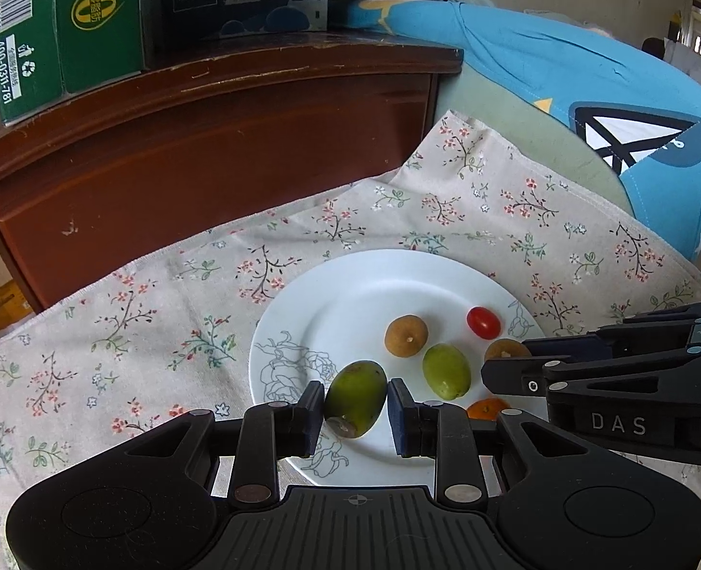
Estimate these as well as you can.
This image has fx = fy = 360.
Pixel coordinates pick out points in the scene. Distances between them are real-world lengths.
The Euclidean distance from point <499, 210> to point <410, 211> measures 3.8 inches.
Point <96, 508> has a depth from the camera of 1.7 inches.
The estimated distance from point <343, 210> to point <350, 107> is 4.1 inches.
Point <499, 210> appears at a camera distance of 13.8 inches.
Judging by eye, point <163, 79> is 7.5 inches from the camera.
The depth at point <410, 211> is 14.1 inches.
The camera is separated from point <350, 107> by 12.3 inches.
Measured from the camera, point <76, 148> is 7.4 inches away.
